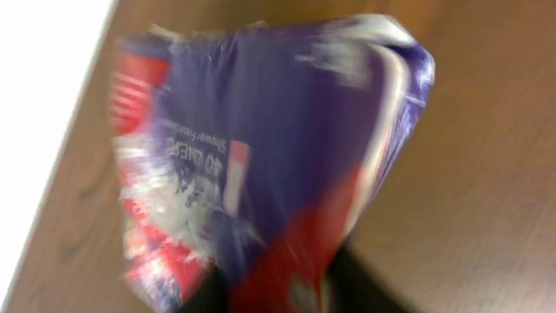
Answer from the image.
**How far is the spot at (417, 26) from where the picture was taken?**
20.2 centimetres

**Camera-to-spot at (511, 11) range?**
18.0 centimetres

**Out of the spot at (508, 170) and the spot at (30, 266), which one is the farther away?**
The spot at (30, 266)

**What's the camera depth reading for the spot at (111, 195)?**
32.3 centimetres

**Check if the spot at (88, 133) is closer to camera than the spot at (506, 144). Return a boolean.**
False

